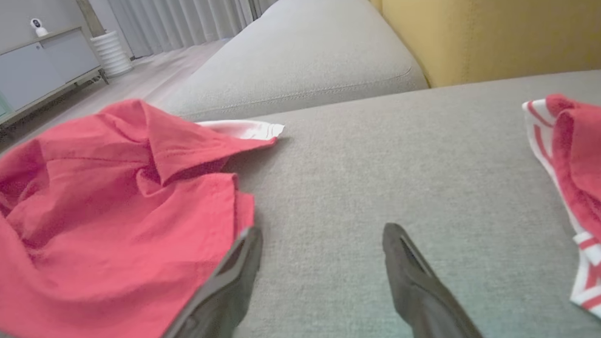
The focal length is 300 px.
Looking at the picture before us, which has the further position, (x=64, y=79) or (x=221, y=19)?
(x=221, y=19)

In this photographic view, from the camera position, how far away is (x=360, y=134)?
27.5 centimetres

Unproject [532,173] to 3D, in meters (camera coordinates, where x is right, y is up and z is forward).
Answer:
(0.150, -0.002, 0.184)

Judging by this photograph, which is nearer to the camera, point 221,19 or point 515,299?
point 515,299

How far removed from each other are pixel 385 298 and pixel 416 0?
26.85 inches

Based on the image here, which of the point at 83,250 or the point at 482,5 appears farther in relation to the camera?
the point at 482,5

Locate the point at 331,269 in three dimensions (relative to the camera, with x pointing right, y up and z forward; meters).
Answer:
(0.017, -0.055, 0.158)

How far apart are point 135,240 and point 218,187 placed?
0.214 feet

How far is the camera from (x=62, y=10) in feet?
9.50

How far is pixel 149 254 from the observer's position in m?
0.19

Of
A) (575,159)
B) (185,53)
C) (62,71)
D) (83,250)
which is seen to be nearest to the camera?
(575,159)

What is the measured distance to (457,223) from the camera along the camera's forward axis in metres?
0.16

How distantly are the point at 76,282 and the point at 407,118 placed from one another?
0.937 ft

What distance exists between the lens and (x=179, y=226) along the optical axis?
195 millimetres

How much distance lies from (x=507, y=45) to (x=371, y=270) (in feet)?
1.45

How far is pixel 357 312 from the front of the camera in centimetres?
13.5

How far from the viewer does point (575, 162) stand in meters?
0.14

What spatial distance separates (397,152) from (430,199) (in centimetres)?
6.3

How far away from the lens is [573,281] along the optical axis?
12.2 centimetres

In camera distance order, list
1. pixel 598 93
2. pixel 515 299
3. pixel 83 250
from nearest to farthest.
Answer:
pixel 515 299 < pixel 83 250 < pixel 598 93

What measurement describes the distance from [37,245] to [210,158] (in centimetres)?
13.6

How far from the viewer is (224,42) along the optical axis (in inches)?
137.10

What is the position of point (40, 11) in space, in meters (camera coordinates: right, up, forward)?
(-2.163, 1.308, 2.697)
